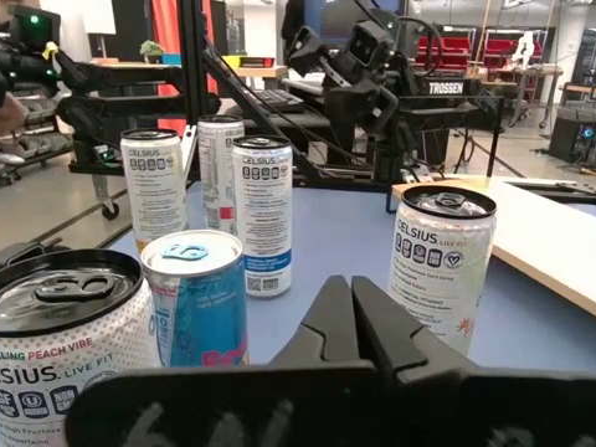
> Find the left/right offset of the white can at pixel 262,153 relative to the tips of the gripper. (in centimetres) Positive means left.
5.7
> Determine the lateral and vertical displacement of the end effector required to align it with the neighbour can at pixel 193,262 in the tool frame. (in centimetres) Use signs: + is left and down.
(7.1, 3.3)
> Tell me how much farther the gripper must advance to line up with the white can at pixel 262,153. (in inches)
10.3
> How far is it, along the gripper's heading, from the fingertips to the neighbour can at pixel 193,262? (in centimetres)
8.5
